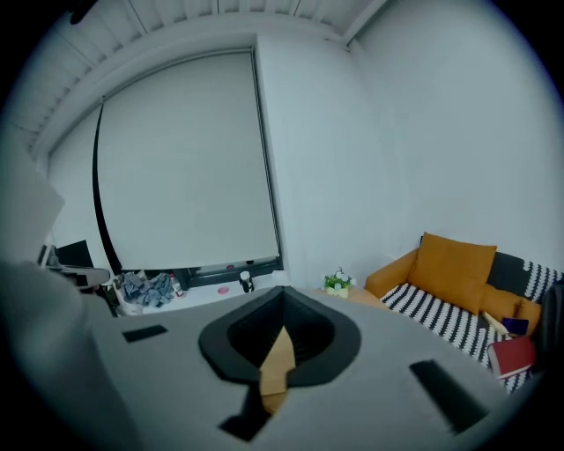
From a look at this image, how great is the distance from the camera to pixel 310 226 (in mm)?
861

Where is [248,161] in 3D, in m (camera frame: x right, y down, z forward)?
(-0.249, -0.424, 0.877)

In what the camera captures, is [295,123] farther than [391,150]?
No

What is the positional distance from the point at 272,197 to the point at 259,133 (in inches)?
19.28

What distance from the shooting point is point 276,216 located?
0.948m

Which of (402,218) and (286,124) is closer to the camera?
(286,124)

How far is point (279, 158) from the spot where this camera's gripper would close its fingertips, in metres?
0.798

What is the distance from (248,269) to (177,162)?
43.03 inches

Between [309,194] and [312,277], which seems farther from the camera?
[312,277]

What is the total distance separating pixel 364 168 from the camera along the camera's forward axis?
2.849 ft

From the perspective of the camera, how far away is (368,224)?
937mm

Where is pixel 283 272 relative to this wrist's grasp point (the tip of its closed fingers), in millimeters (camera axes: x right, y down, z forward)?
(7, 393, 1012)

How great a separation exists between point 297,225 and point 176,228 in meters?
0.907

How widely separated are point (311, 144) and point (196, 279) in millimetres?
1478

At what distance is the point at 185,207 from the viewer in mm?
853

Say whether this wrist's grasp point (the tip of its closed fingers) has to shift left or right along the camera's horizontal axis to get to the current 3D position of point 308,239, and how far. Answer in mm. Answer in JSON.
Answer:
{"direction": "right", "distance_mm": 177}

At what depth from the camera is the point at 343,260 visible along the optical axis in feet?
3.090

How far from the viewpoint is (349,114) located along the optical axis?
0.795 m

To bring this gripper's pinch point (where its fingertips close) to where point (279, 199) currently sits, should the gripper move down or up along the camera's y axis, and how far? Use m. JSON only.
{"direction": "up", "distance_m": 0.190}

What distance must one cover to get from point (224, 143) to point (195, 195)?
437mm

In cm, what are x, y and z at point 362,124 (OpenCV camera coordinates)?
(62.5, -76.6, 82.1)

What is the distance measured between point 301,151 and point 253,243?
0.710m

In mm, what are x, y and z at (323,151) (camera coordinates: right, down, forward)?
(269, -469, 804)

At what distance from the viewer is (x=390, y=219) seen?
0.972 meters

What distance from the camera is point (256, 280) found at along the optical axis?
1.088 metres
